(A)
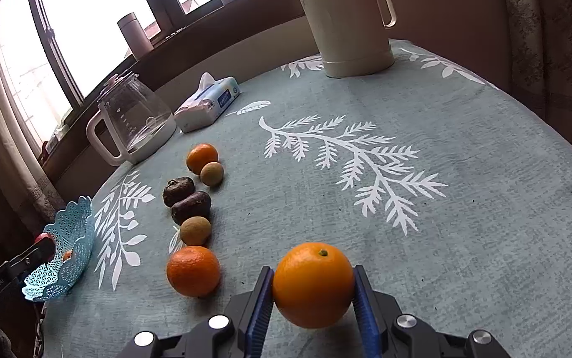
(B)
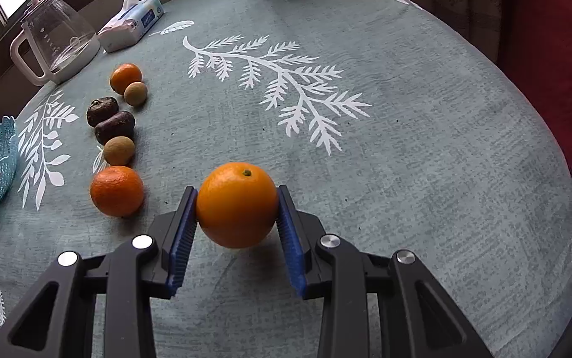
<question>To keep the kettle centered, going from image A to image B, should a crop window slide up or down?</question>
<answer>Up.</answer>
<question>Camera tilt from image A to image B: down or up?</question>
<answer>Down.</answer>
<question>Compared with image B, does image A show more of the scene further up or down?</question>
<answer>Up.</answer>
